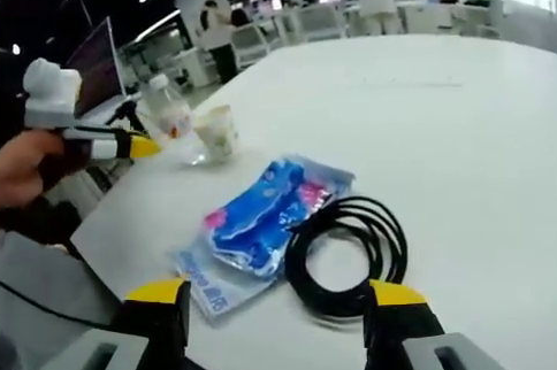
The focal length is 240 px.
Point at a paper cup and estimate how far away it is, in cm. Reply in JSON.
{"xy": [214, 128], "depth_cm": 37.3}
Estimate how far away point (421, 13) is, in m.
2.10
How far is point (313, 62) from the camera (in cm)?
76.9
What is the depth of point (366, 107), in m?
0.42
